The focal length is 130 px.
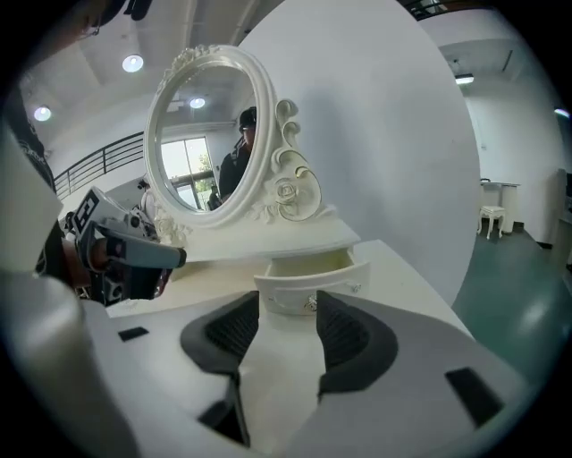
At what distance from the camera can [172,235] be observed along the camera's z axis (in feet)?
1.44

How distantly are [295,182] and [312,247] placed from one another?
17.3cm

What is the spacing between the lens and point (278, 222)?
0.36m

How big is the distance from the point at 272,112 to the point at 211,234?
396 millimetres

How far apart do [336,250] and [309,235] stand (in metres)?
0.06

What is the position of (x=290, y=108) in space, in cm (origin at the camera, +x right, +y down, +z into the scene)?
(1.0, -28.9, 26.5)

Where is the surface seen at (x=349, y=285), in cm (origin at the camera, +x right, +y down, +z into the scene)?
(8.9, 8.1, 17.1)

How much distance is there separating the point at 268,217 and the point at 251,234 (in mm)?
73

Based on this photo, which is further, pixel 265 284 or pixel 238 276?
pixel 238 276

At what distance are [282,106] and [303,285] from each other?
0.38m

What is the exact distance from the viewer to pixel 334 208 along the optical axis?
1.065ft

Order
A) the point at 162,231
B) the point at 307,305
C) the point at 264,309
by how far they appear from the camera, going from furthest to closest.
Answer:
the point at 162,231 > the point at 264,309 > the point at 307,305

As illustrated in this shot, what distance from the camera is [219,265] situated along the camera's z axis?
0.43 m

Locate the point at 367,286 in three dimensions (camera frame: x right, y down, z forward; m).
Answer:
(0.125, 0.090, 0.179)

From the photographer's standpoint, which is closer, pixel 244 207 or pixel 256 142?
pixel 256 142

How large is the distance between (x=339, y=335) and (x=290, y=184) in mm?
297

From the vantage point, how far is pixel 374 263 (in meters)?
0.27

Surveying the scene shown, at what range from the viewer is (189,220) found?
396 millimetres

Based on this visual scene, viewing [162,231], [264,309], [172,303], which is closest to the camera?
[264,309]

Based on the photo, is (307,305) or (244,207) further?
(244,207)

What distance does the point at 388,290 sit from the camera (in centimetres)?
18.8

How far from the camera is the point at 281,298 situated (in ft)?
0.63

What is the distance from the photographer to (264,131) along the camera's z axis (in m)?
0.28
